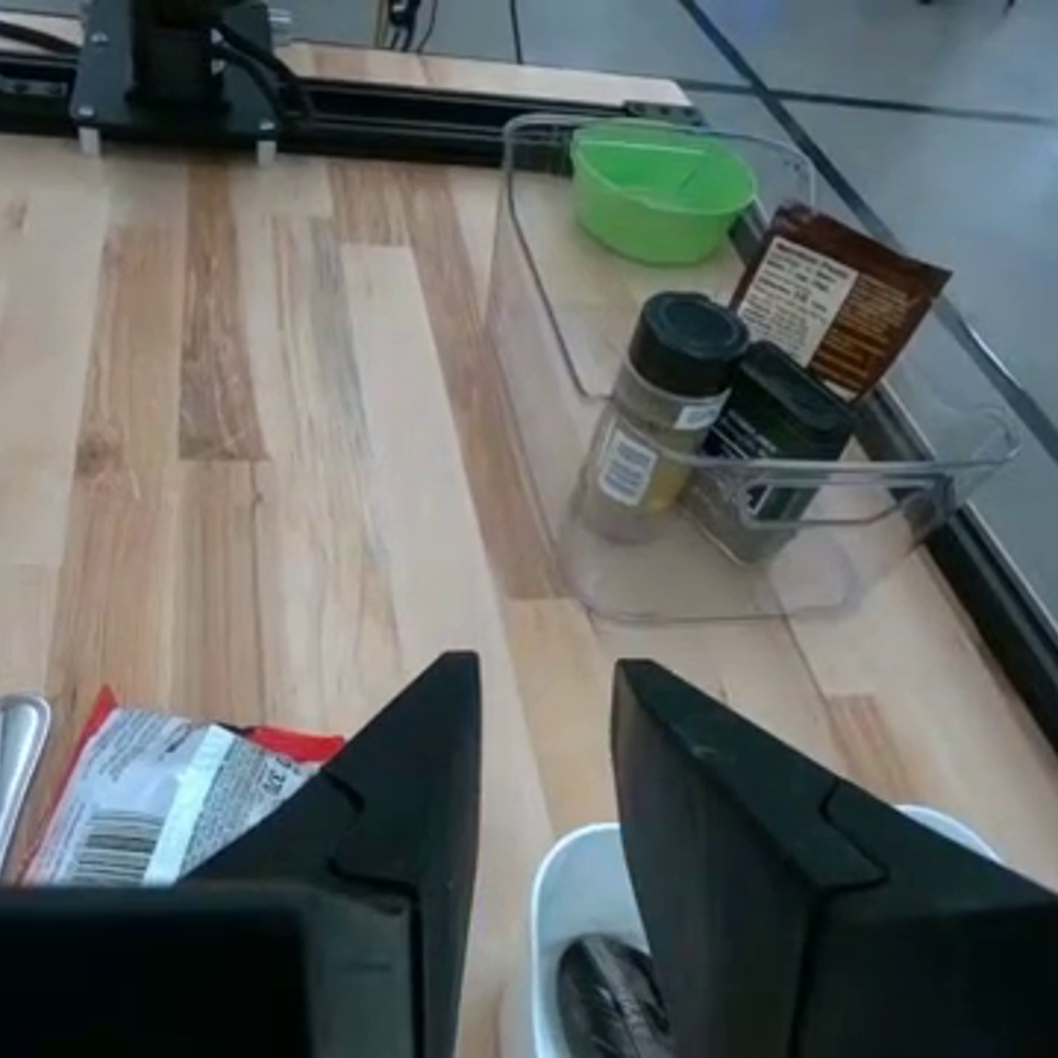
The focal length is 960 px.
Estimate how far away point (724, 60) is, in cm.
339.1
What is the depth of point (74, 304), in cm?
49.0
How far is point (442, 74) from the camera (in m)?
0.73
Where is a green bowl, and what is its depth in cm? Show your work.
Position in the image: (659, 177)
Edge pixels: (574, 192), (756, 192)
Apparent size = 756 - 574 = 182 px
True size ≈ 11.2 cm
Depth = focal length × true size / apparent size = 960 × 11.2 / 182 = 59.1 cm
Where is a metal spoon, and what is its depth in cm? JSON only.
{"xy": [22, 709], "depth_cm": 33.5}
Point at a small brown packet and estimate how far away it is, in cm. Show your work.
Position in the image: (836, 295)
Edge pixels: (756, 264), (909, 340)
Apparent size = √((909 - 756)² + (340 - 264)²) = 171 px
True size ≈ 7.6 cm
Depth = focal length × true size / apparent size = 960 × 7.6 / 171 = 42.7 cm
